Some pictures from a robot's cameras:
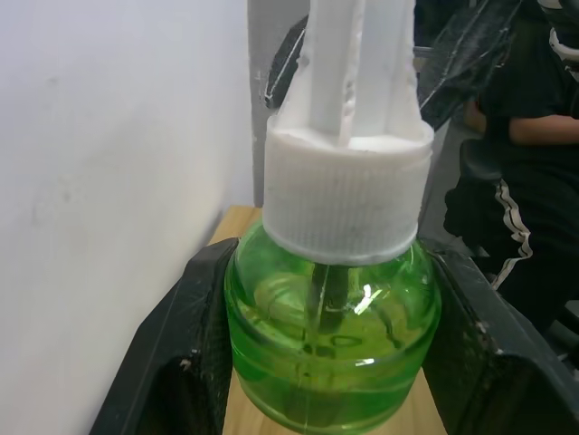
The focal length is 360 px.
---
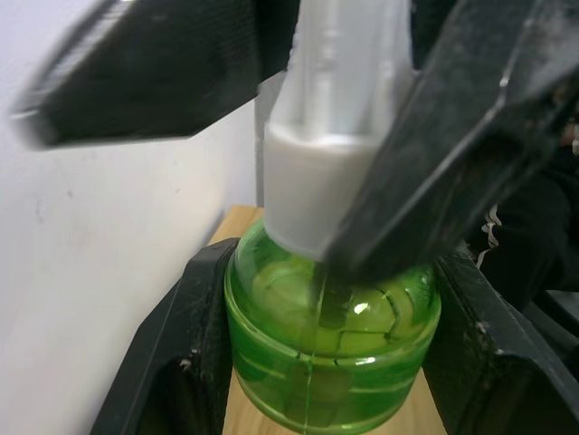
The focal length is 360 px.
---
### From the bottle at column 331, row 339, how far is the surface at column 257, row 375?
Roughly 1.7 cm

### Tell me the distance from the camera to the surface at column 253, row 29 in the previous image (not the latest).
Roughly 61.3 cm

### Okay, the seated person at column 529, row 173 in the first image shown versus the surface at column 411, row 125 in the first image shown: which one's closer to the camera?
The surface at column 411, row 125 in the first image shown

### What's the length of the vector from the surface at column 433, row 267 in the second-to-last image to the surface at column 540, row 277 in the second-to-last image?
Roughly 103.0 cm

